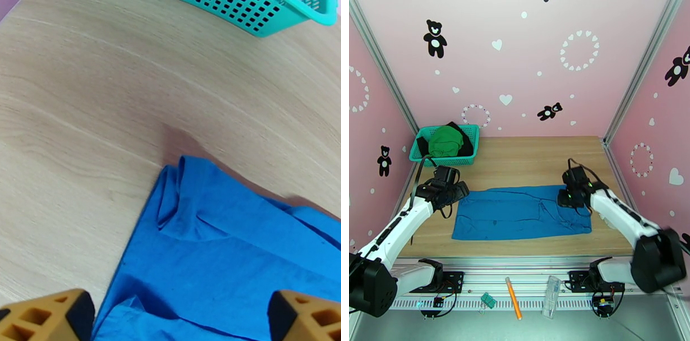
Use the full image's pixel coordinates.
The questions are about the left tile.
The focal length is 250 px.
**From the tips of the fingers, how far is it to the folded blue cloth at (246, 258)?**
0.159 m

